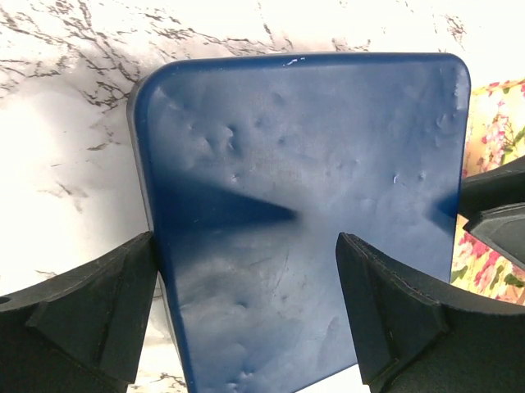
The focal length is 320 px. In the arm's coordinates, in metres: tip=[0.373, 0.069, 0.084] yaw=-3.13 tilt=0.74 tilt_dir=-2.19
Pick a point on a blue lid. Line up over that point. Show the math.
Blue lid: at (271, 155)
Spot straight below the gripper: (250, 240)
Error right in the picture ≈ 0.011 m
Error up in the picture ≈ 0.039 m
Picture right, in the arm's axes = (cos(yaw), sin(yaw)) = (cos(-3.13), sin(-3.13)) = (-1.000, -0.012)
Picture up, in the arm's axes = (-sin(yaw), cos(yaw)) = (0.012, -1.000)
Move = error right · picture right + error up · picture up = 0.011 · (-1.000, -0.012) + 0.039 · (0.012, -1.000) = (-0.011, -0.039) m
Goal = tip + move = (0.373, 0.069) + (-0.011, -0.039) = (0.362, 0.030) m
Length of the move = √((-0.011)² + (-0.039)²) = 0.041 m
Lined up before moving (within 0.02 m)? 0.041 ≥ 0.02, so no
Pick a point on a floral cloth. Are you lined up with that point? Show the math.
Floral cloth: at (481, 272)
Spot straight below the gripper: (250, 240)
Error right in the picture ≈ 0.336 m
Error up in the picture ≈ -0.137 m
Picture right, in the arm's axes = (cos(yaw), sin(yaw)) = (cos(-3.13), sin(-3.13)) = (-1.000, -0.012)
Picture up, in the arm's axes = (-sin(yaw), cos(yaw)) = (0.012, -1.000)
Move = error right · picture right + error up · picture up = 0.336 · (-1.000, -0.012) + (-0.137) · (0.012, -1.000) = (-0.338, 0.133) m
Goal = tip + move = (0.373, 0.069) + (-0.338, 0.133) = (0.035, 0.202) m
Length of the move = √((-0.338)² + 0.133²) = 0.363 m
Lined up (within 0.02 m)? 0.363 ≥ 0.02, so no
